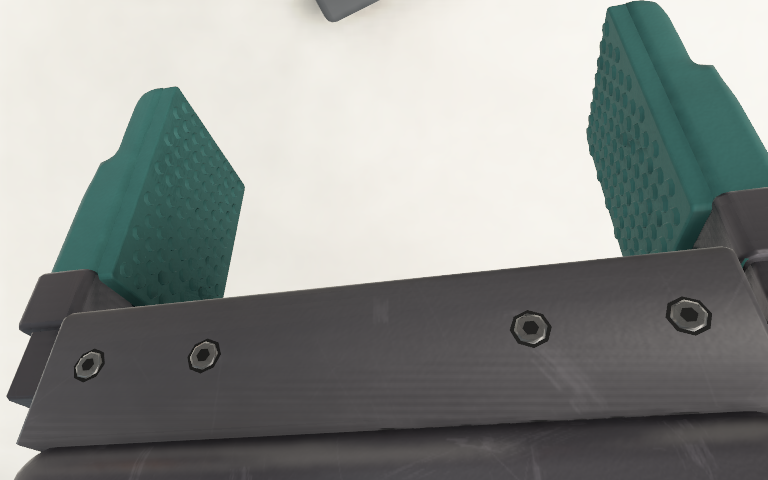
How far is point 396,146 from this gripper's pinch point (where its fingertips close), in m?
0.205

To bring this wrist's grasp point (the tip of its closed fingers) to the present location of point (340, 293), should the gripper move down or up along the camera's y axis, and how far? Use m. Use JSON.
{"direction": "down", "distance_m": 0.039}

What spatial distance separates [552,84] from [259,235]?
225 mm

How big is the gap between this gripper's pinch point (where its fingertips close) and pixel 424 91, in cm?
18.6

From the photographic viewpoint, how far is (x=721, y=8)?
27.7 centimetres

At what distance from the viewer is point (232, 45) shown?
0.913ft

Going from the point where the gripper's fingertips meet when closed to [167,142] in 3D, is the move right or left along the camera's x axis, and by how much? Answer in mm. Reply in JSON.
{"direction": "left", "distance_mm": 50}

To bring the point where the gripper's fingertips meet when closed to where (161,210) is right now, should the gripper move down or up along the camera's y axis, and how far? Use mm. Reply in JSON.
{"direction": "down", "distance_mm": 25}

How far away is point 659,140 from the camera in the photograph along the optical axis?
8.4 centimetres

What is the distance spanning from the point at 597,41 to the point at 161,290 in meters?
0.273

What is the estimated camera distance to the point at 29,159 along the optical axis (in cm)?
32.4

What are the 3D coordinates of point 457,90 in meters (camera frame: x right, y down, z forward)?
(0.043, -0.088, 0.304)

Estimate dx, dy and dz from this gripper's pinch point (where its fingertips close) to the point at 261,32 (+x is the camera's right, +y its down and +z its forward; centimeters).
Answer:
(-6.7, -7.9, 14.6)

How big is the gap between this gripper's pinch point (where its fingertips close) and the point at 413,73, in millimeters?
180

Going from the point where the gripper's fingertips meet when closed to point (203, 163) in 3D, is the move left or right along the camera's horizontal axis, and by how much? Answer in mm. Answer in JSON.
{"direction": "left", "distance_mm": 47}

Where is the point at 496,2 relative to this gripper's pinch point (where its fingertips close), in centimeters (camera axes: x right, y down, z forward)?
(5.7, -9.2, 14.1)

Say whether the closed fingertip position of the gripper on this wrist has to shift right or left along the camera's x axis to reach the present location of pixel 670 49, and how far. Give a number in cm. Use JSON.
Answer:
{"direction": "right", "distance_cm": 4.9}

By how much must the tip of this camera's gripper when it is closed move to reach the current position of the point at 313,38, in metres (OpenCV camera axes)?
(-0.040, -0.077, 0.150)

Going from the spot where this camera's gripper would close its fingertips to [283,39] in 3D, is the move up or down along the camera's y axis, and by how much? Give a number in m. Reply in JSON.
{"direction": "up", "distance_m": 0.076}

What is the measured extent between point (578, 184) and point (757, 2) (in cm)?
13.8
